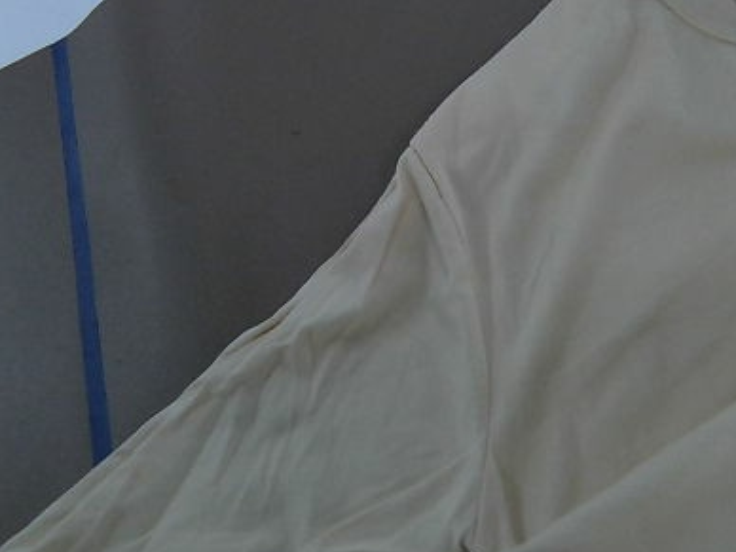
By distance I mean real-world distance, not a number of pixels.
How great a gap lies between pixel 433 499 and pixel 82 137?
0.258 m

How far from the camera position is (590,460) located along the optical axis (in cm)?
30.9

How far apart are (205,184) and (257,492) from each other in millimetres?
143

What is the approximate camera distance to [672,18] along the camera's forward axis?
34.4cm

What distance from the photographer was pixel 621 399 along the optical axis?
0.311 meters

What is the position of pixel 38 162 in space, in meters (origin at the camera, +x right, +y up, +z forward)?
(-0.171, 0.059, 0.451)

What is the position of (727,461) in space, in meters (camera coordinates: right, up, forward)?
(0.091, -0.047, 0.227)

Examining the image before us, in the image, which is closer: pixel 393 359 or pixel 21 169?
pixel 393 359

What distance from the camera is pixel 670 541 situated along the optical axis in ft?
0.728

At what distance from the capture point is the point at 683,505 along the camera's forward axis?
22.4 cm

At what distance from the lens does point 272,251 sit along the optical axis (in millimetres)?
384

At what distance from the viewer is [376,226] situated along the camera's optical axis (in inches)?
14.37

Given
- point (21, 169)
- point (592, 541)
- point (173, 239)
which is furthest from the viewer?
point (21, 169)

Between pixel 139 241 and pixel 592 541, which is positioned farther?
pixel 139 241

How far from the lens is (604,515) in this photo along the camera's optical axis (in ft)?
0.725

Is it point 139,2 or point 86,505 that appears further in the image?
point 139,2

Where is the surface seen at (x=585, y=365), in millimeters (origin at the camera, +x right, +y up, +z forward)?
(78, -32, 320)

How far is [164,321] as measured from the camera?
0.394m

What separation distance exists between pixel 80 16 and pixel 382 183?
36.2 centimetres

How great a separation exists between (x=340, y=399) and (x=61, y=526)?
13.5 centimetres

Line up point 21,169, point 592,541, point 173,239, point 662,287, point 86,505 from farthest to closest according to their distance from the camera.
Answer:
point 21,169 > point 173,239 > point 86,505 > point 662,287 > point 592,541

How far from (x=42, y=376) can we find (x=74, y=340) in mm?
23

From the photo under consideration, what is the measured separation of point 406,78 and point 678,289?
0.484 ft
